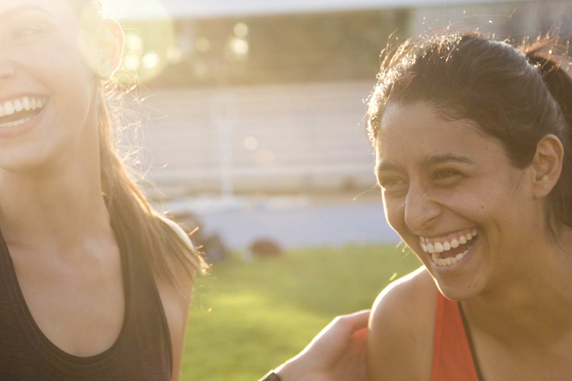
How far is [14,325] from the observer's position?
182cm

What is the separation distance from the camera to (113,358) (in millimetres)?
1981

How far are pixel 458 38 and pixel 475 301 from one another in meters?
0.81

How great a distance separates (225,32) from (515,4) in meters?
7.30

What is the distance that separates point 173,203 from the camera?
1011cm

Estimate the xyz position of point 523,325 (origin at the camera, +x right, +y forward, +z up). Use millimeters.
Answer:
(727, 2109, -415)

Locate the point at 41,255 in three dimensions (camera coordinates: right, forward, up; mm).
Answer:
(-704, 2058, -186)

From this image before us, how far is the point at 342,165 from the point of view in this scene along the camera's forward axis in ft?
53.2

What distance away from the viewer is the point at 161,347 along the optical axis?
216cm

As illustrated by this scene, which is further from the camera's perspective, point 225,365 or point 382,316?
point 225,365

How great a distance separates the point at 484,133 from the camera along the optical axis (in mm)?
1918

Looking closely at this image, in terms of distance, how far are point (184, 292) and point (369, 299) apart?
3.85 meters

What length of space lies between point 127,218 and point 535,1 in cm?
1609

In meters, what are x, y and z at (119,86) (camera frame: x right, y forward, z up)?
(-0.64, 2.74, 0.41)

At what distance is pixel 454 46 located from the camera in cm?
204

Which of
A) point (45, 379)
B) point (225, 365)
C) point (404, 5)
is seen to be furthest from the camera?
point (404, 5)

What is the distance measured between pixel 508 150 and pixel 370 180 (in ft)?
47.4

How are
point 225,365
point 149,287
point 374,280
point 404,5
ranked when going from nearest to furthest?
point 149,287, point 225,365, point 374,280, point 404,5

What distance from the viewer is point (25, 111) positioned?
6.29 ft

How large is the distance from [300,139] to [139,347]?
14.5m

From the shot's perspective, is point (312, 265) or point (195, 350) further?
point (312, 265)

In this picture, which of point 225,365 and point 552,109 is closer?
point 552,109

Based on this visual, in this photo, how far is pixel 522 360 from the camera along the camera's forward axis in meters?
2.09
